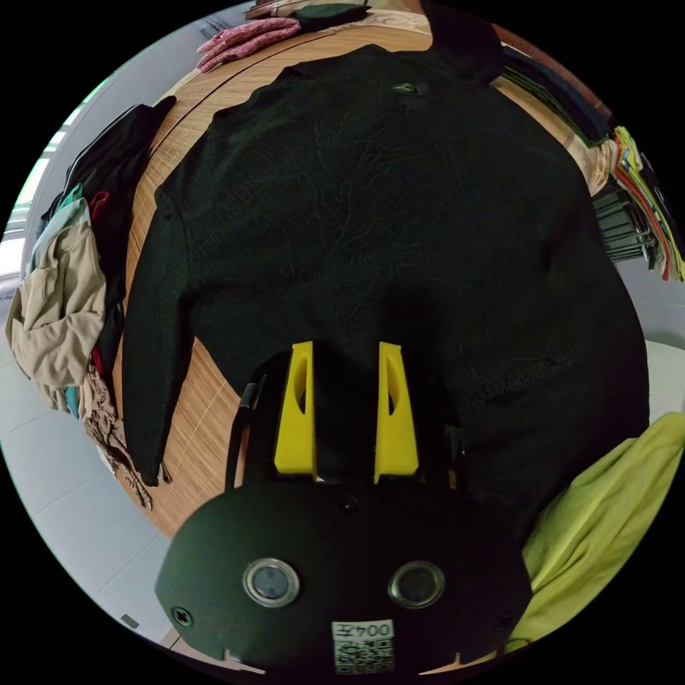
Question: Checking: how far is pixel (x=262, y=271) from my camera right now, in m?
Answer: Maybe 0.197 meters.

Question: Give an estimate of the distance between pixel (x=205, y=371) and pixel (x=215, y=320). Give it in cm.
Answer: Around 8.1 centimeters, point to point.

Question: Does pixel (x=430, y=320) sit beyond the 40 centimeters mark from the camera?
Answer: no

